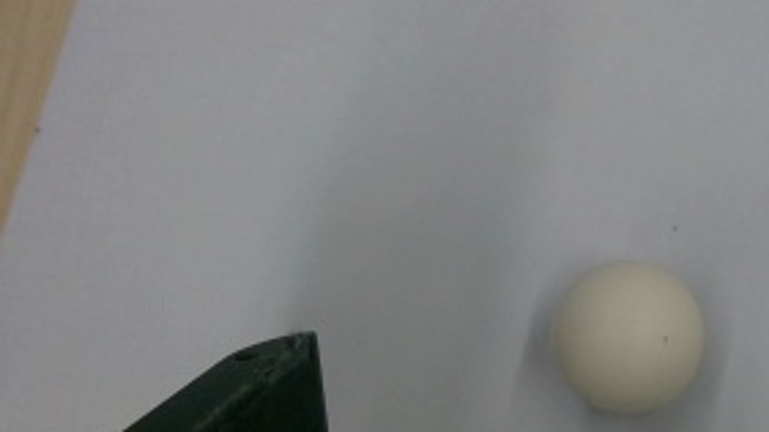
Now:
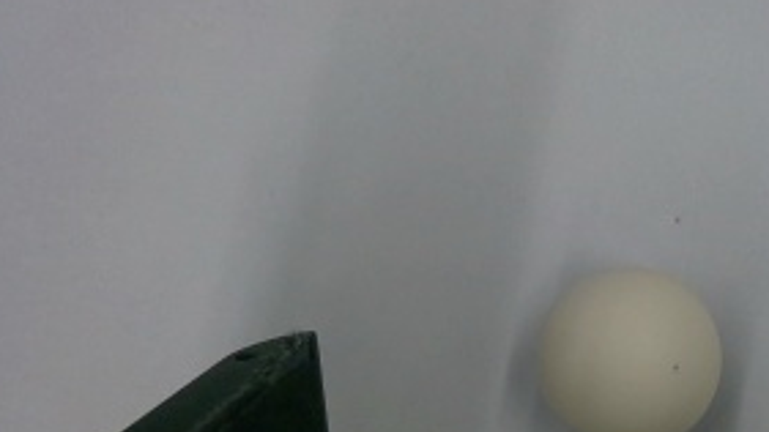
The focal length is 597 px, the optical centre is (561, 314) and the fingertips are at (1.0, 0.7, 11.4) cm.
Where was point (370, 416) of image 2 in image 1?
[381, 404]
